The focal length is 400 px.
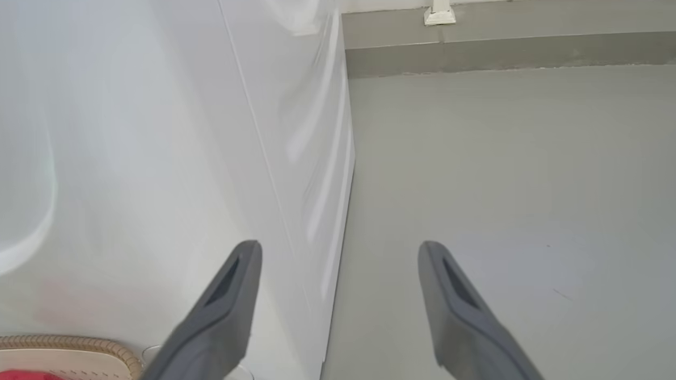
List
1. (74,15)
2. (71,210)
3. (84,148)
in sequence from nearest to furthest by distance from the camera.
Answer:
(74,15) < (84,148) < (71,210)

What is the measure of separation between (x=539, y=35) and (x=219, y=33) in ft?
2.506

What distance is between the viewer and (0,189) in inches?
9.36

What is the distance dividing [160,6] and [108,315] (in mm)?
254

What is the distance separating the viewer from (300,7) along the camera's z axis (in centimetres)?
29.5

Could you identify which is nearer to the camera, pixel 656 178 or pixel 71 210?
pixel 71 210

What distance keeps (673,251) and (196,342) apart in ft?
1.903

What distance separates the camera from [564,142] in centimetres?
63.0

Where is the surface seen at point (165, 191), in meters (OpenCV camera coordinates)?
(-0.085, 0.001, 0.192)

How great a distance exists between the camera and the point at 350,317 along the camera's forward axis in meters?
0.448

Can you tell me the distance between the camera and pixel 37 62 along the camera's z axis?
150 mm

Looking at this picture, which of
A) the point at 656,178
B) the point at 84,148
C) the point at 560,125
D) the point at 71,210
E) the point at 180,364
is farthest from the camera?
the point at 560,125

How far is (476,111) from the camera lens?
0.710 metres

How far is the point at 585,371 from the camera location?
38.1cm

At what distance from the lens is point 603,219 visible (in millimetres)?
513

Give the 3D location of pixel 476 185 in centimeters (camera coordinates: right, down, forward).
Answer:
(20.2, -0.6, 58.4)

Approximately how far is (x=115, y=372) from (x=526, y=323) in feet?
1.332

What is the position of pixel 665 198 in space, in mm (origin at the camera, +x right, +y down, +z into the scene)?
(437, 12, 526)

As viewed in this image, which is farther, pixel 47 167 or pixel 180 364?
pixel 47 167

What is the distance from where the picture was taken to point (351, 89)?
2.643 ft

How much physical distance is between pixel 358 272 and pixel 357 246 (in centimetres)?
3.9

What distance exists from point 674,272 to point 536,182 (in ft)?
0.625

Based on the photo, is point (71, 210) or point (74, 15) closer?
point (74, 15)
